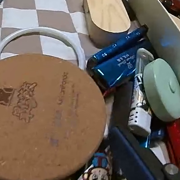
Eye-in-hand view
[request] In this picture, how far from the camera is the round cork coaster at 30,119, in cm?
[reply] 10.7
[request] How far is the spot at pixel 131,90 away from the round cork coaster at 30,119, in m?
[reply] 0.086
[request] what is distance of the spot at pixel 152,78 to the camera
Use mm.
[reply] 142
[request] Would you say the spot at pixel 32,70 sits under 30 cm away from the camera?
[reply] Yes
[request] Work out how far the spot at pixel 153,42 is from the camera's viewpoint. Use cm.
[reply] 20.1
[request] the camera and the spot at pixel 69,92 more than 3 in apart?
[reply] Yes
